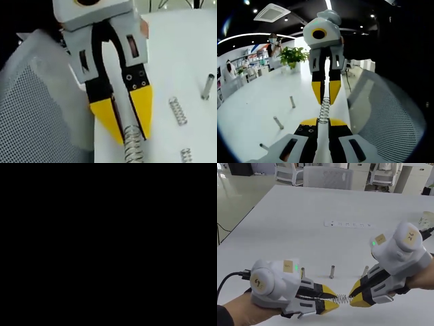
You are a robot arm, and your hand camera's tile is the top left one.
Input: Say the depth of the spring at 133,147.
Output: 0.125m.
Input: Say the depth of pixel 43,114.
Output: 0.242m.
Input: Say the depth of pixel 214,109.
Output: 0.238m.
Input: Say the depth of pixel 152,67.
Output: 0.346m.
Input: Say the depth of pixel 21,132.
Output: 0.200m.
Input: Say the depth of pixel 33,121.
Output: 0.223m.
